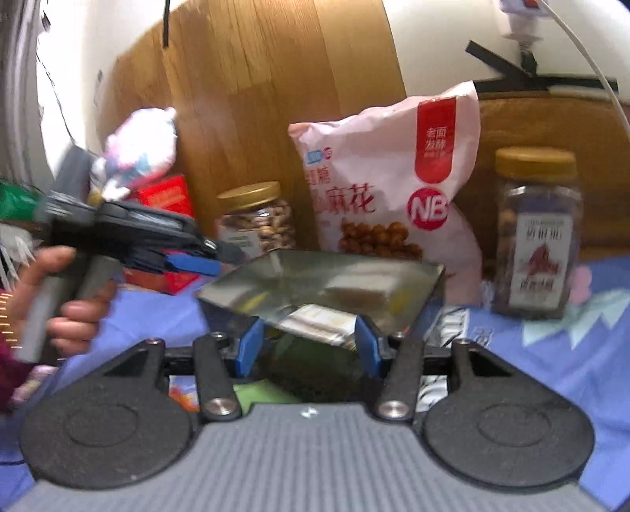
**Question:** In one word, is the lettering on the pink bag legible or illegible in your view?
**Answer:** Legible

**Question:** Depth reading at the pink snack bag at (390,177)? I need it in centimeters. Roughly is fine. Use a full sentence.
**Answer:** The depth at the pink snack bag at (390,177) is 30 centimeters.

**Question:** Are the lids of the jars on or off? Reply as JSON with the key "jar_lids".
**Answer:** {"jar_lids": "on"}

**Question:** Which is further into the scene, the red box at (165,197) or the labelled jar at (538,232)? Use a full sentence.
**Answer:** Of the red box at (165,197) and the labelled jar at (538,232), the more remote from the camera is the red box.

**Question:** How far is the pale wrapped snack at (319,321) from where the picture was taken? I need it in centimeters. Roughly is fine. Use a full sentence.
**Answer:** The pale wrapped snack at (319,321) has a depth from the camera of 19 centimeters.

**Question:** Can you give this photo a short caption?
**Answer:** Snacks and gripper on blue tablecloth

